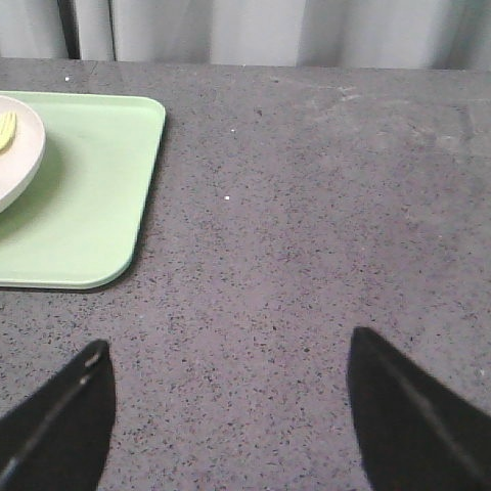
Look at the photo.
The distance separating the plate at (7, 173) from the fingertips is 42 cm.
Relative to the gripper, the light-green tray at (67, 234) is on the left.
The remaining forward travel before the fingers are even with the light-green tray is 29 cm.
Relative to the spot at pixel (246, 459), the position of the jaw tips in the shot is higher.
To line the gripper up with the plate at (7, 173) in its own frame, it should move 21 cm to the left and 4 cm down.
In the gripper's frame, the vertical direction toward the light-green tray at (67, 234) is down.
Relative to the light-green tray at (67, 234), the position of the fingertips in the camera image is lower.
